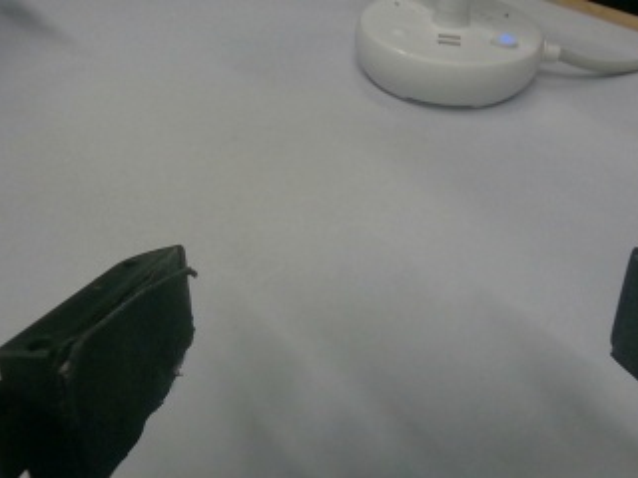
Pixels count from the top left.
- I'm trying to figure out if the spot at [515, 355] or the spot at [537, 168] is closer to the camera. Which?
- The spot at [515, 355]
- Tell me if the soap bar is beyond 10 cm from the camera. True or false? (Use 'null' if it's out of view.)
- null
